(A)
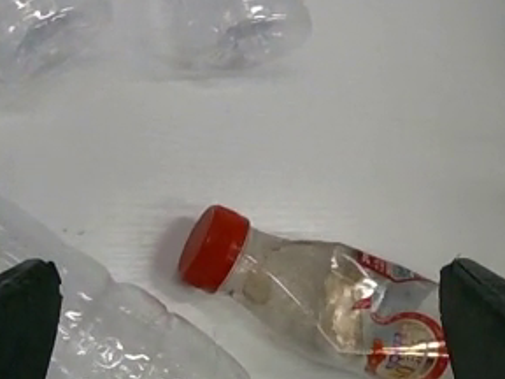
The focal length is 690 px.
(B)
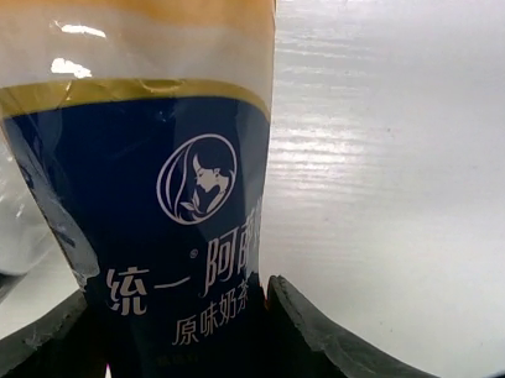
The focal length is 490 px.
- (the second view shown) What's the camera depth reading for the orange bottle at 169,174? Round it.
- 9 cm.
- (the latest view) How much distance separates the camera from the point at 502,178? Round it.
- 23 cm.
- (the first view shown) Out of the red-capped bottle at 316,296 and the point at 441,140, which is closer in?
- The red-capped bottle at 316,296.
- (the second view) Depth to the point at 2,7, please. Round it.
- 7 cm.
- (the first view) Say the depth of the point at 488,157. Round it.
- 45 cm.
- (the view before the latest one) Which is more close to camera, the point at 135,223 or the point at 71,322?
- The point at 71,322.
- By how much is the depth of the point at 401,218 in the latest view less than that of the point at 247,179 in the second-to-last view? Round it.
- 14 cm.
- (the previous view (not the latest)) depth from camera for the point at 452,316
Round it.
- 14 cm.
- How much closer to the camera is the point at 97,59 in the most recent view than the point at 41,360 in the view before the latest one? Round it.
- 6 cm.
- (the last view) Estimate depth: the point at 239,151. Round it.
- 9 cm.
